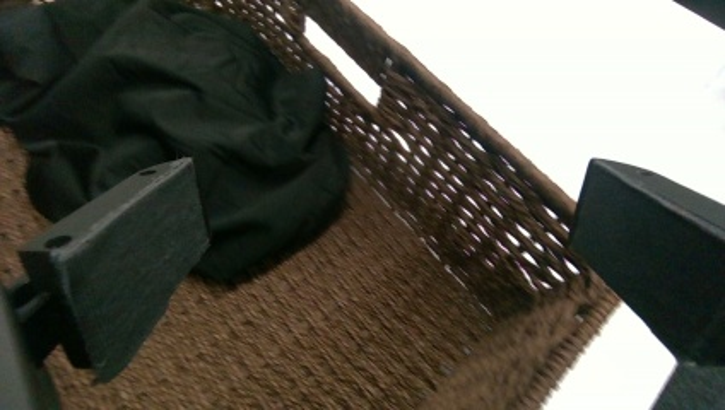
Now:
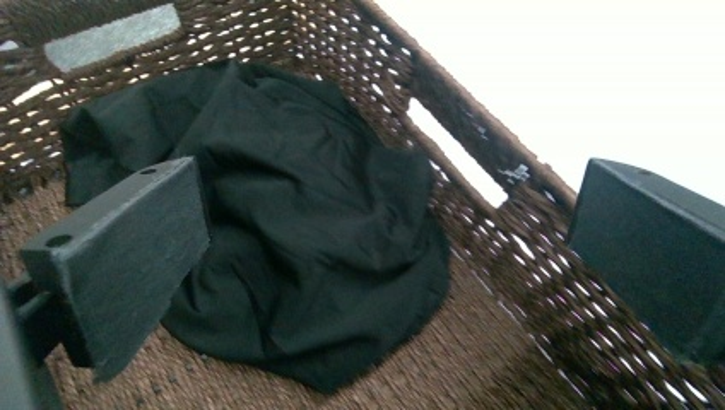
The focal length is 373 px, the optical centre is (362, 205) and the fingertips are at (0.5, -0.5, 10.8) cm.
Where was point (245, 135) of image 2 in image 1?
[150, 52]
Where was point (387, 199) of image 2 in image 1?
[286, 112]
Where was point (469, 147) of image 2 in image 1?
[346, 46]
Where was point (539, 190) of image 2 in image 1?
[399, 71]
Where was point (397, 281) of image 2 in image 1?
[292, 180]
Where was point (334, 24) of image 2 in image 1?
out of view
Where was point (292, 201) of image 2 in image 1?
[193, 107]
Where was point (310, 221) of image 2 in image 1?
[208, 122]
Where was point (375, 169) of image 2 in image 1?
[278, 92]
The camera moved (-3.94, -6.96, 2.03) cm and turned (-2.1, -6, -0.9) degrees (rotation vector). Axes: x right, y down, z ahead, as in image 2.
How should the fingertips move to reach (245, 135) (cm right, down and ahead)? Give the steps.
Match in image 1: (150, 52)
Lens distortion: small
Without the rotation = (150, 52) rotated by (2.1, 6, 0.9) degrees = (199, 41)
Shift in y = 41 - 135 = -94 px
Pixels from centre = 41 - 205 = -164 px
Depth = (focal length · move down - pixels from centre · move ahead) / shift = (373 · (-6.96) - (-164) · 2.03) / (-94) = (-2596.08 - (-332.92)) / (-94) = -2263.16 / (-94) = 24.1 cm
Right of the camera = (x - centre x) · depth / focal length = (245 - 362) · 24.1 / 373 = -7.6 cm
Down from the camera = (y - centre y) · depth / focal length = (135 - 205) · 24.1 / 373 = -4.5 cm
Offset = (right, down, depth) - fingertips = (-7.6, -4.5, 24.1) - (0.5, -0.5, 10.8) = (-8.1, -4.0, 13.3) cm
Is that point where the fingertips would close? no
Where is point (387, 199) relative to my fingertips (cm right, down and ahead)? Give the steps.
Match in image 1: (286, 112)
Lens distortion: small
Without the rotation = (286, 112) rotated by (2.1, 6, 0.9) degrees = (327, 98)
Shift in y = 98 - 199 = -101 px
Pixels from centre = 98 - 205 = -107 px
Depth = (focal length · move down - pixels from centre · move ahead) / shift = (373 · (-6.96) - (-107) · 2.03) / (-101) = (-2596.08 - (-217.21)) / (-101) = -2378.87 / (-101) = 23.6 cm
Right of the camera = (x - centre x) · depth / focal length = (387 - 362) · 23.6 / 373 = 1.6 cm
Down from the camera = (y - centre y) · depth / focal length = (199 - 205) · 23.6 / 373 = -0.4 cm
Offset = (right, down, depth) - fingertips = (1.6, -0.4, 23.6) - (0.5, -0.5, 10.8) = (1.1, 0.1, 12.8) cm
Is that point where the fingertips would close? no
